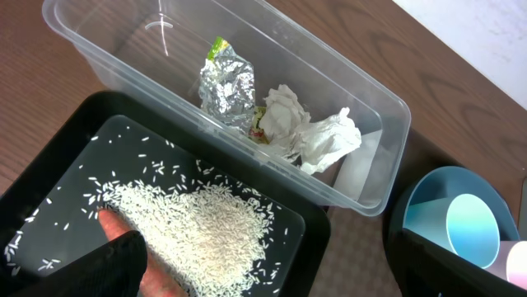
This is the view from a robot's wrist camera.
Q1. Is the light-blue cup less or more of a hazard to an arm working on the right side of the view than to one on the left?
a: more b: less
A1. a

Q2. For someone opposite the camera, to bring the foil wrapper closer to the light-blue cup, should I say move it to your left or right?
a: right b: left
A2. b

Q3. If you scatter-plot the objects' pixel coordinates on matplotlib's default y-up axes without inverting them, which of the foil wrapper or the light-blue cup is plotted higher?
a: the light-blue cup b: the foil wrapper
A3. a

